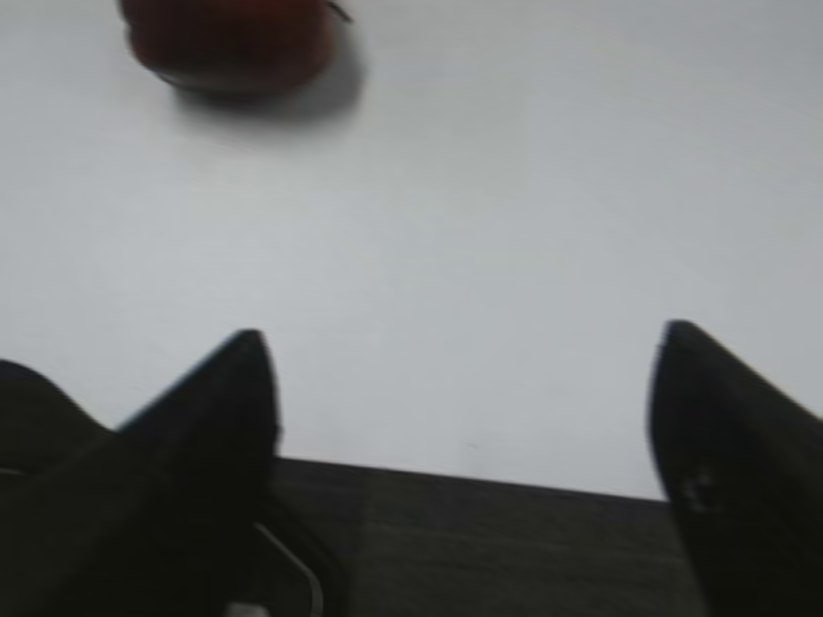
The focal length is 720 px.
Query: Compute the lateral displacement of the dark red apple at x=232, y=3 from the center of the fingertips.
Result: 8.3 centimeters left
